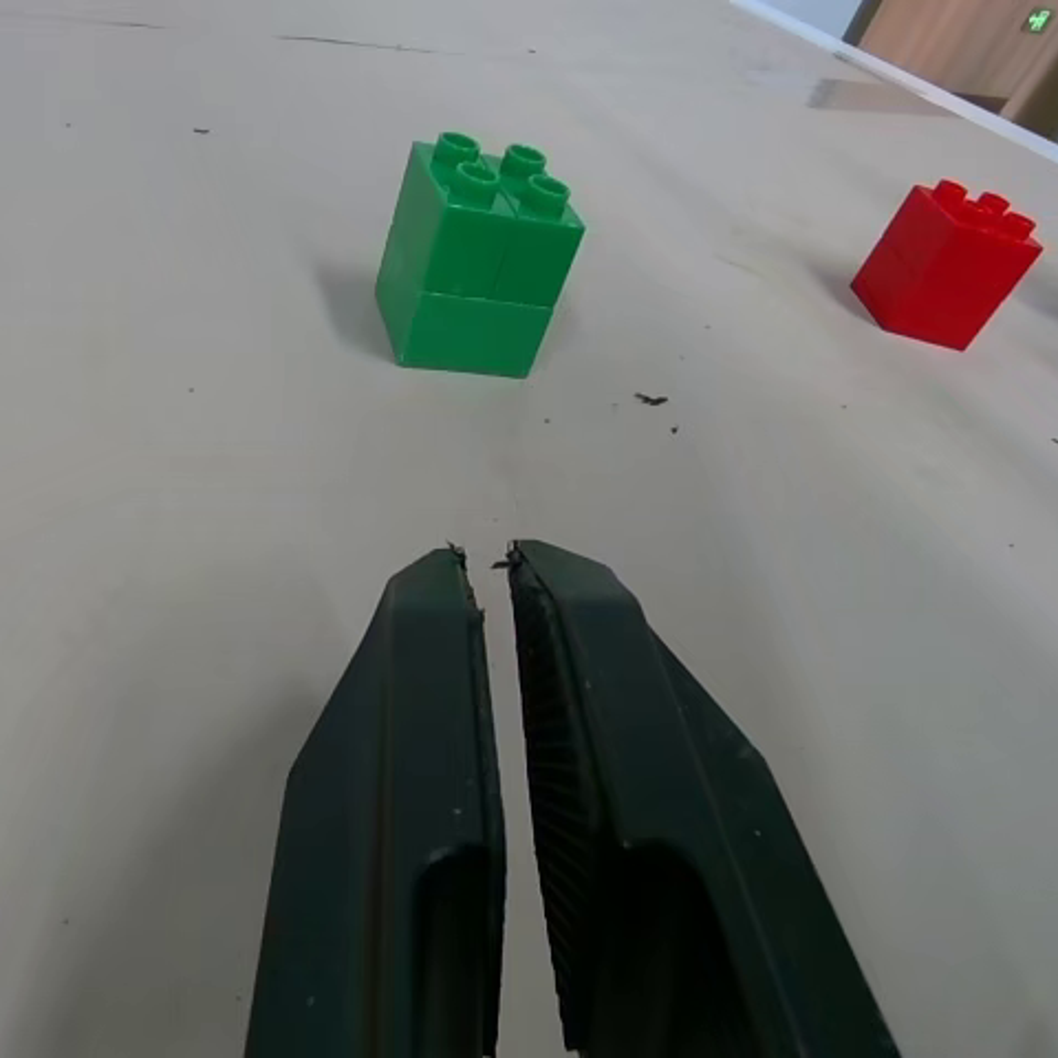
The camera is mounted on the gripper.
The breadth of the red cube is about 4 cm.
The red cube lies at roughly 26 cm from the camera.
